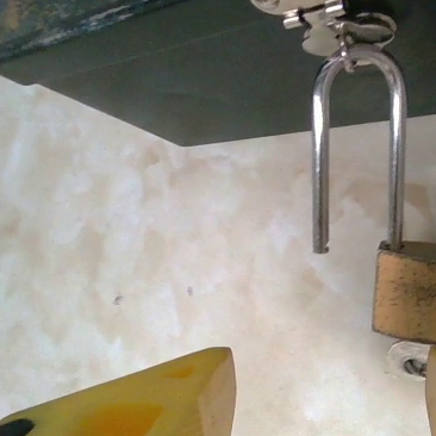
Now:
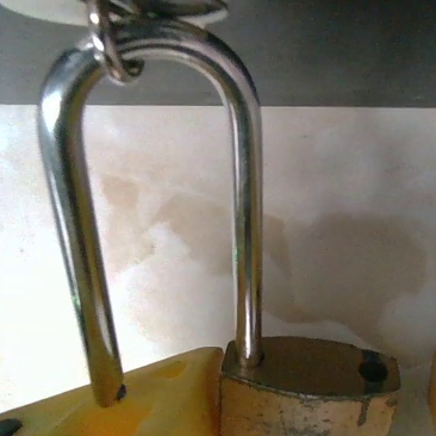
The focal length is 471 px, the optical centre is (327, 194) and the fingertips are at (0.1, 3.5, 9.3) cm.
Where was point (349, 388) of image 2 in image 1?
out of view
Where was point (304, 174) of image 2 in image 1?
out of view
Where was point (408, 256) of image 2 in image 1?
out of view
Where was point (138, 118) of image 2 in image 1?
[336, 134]
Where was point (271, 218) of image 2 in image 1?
[417, 185]
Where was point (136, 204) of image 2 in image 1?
[334, 186]
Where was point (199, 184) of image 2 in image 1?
[371, 170]
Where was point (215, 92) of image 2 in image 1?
[382, 99]
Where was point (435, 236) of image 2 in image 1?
out of view
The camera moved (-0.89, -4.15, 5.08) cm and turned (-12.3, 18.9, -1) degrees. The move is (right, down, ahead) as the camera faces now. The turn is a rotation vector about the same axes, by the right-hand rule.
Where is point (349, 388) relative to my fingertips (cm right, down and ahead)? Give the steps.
Match in image 1: out of view, so can't triangulate
Depth by eye ≈ 7.6 cm
Right of the camera = (x − centre x) × depth ÷ focal length = (349 − 327) × 7.6 ÷ 471 = 0.4 cm
Down from the camera = (y − centre y) × depth ÷ focal length = (388 − 194) × 7.6 ÷ 471 = 3.1 cm
From the fingertips = (right, down, depth) − fingertips = (0.4, 3.1, 7.6) − (0.1, 3.5, 9.3) = (0.3, -0.4, -1.7) cm
Between the fingers? maybe
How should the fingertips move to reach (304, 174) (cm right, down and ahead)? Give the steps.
Match in image 1: out of view, so can't triangulate
Depth by eye ≈ 10.1 cm
Right of the camera = (x − centre x) × depth ÷ focal length = (304 − 327) × 10.1 ÷ 471 = -0.5 cm
Down from the camera = (y − centre y) × depth ÷ focal length = (174 − 194) × 10.1 ÷ 471 = -0.4 cm
From the fingertips = (right, down, depth) − fingertips = (-0.5, -0.4, 10.1) − (0.1, 3.5, 9.3) = (-0.6, -3.9, 0.8) cm
Between the fingers? no
